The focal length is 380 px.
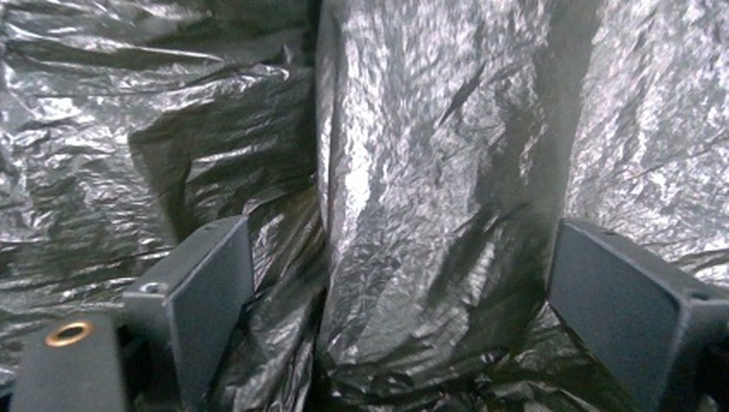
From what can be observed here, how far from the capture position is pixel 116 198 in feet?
0.464

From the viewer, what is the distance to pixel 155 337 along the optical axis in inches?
2.50

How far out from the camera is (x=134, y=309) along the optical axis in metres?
0.062

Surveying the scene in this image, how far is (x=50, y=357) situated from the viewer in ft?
0.174

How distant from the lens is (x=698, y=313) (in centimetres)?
6.1

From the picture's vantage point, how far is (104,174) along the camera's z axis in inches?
5.57

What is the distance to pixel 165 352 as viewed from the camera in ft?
0.211
